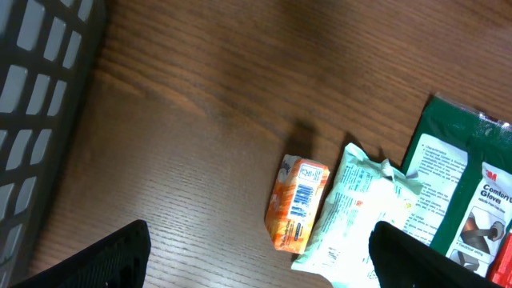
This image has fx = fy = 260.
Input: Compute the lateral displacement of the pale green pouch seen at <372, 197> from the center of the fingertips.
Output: Right 10.4 cm.
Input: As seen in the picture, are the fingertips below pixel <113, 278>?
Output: No.
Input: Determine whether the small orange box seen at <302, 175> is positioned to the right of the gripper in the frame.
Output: Yes.
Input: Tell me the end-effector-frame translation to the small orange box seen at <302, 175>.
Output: Right 3.5 cm, down 3.9 cm and forward 10.1 cm.
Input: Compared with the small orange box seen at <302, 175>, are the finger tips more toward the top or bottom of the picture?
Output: Bottom.
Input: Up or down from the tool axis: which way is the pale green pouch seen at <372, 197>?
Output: Down.
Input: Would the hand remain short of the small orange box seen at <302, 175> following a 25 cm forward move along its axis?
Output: No.
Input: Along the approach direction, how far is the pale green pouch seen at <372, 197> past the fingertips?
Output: 11.8 cm.
